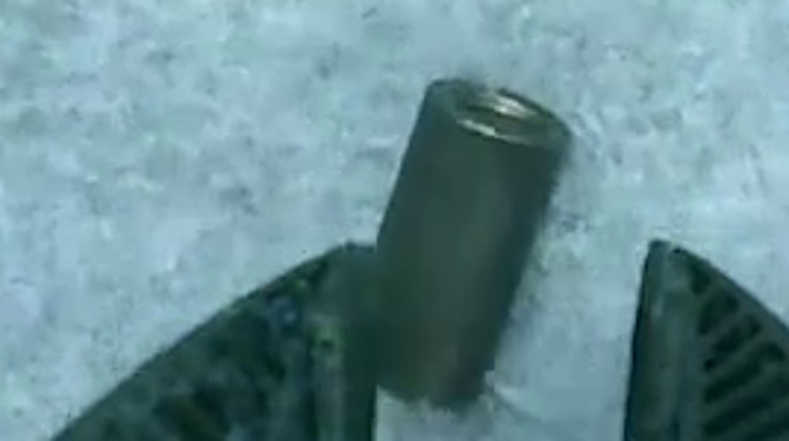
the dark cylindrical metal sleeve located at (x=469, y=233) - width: 1.7 centimetres
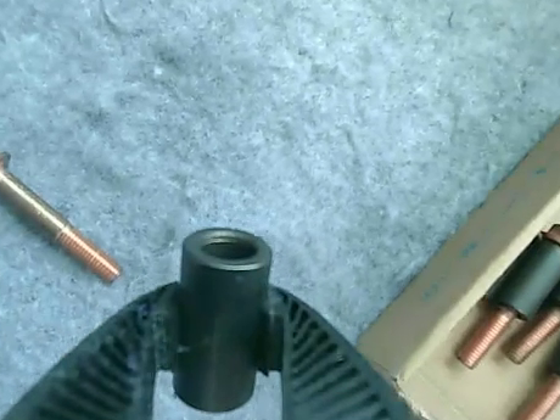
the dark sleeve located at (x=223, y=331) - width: 1.9 centimetres
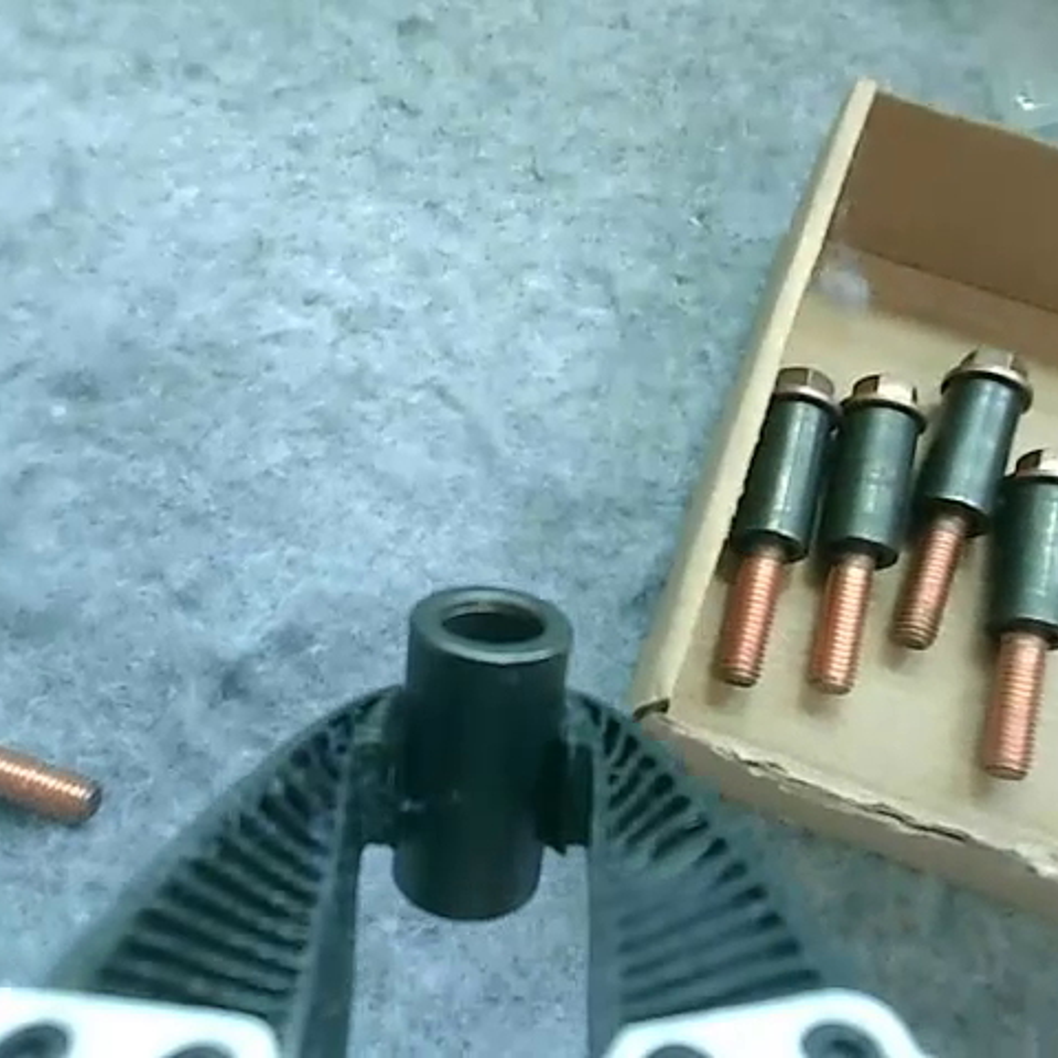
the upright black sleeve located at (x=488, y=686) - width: 1.9 centimetres
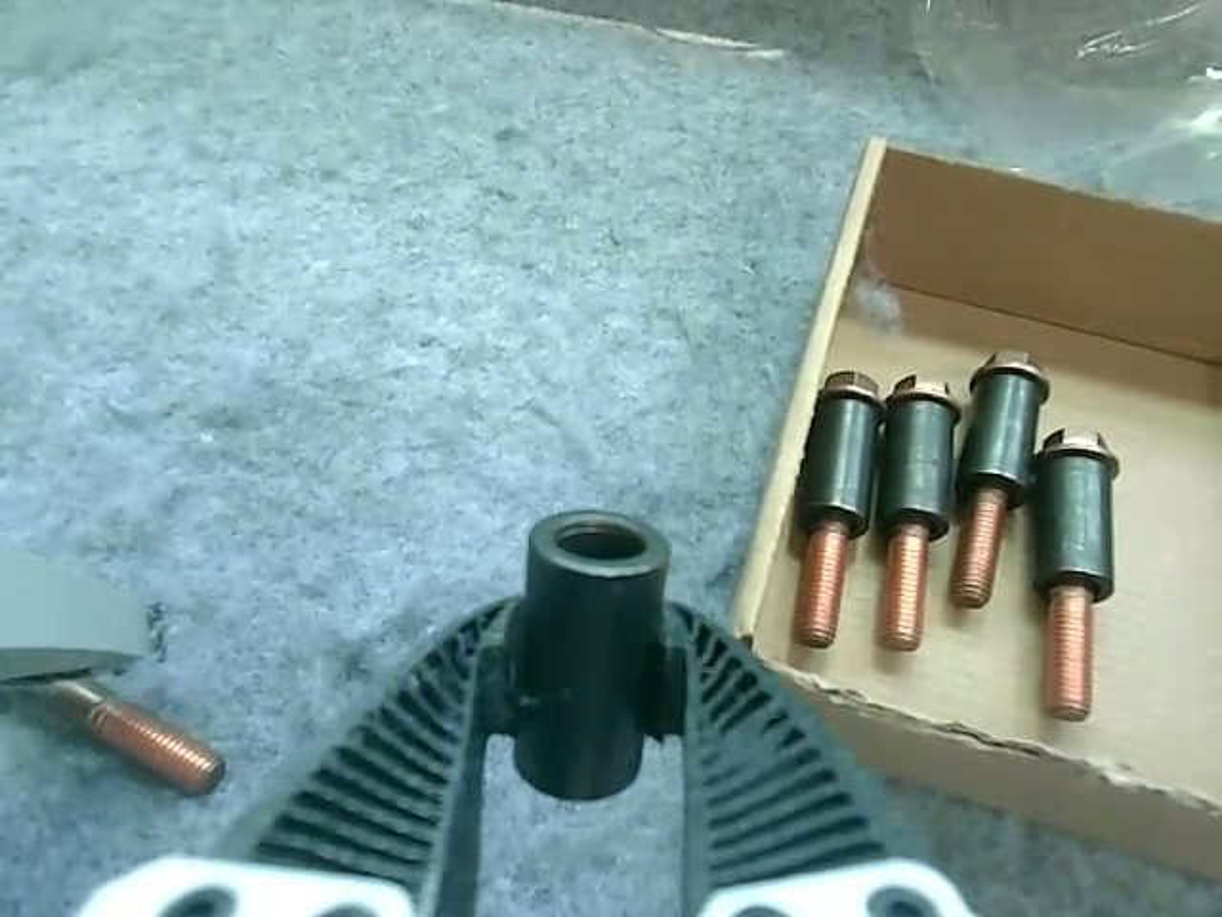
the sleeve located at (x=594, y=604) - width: 2.1 centimetres
